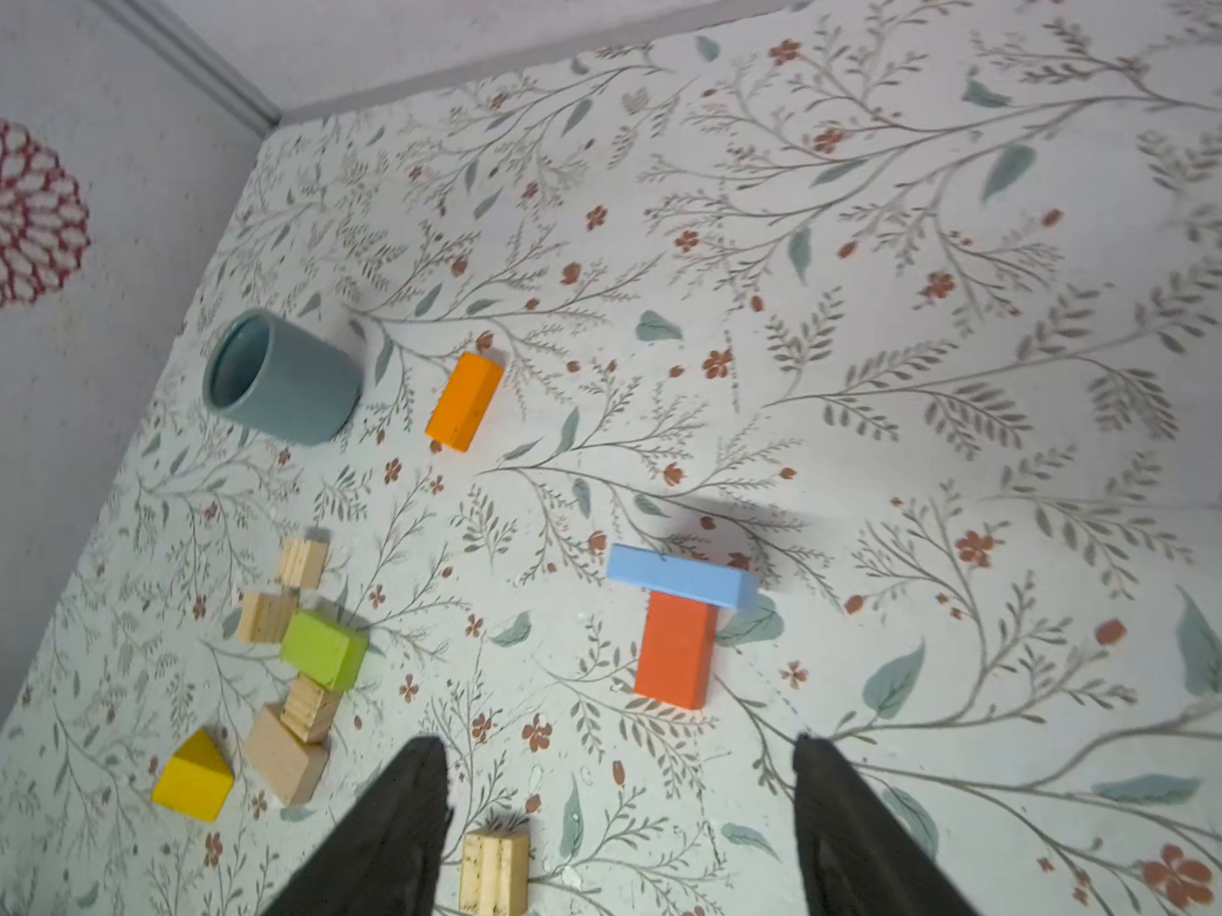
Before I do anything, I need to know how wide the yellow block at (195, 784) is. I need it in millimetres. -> 42 millimetres
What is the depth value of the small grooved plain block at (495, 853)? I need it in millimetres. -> 270 millimetres
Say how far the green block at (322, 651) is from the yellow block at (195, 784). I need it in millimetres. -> 126 millimetres
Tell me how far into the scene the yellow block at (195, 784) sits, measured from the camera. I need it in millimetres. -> 375 millimetres
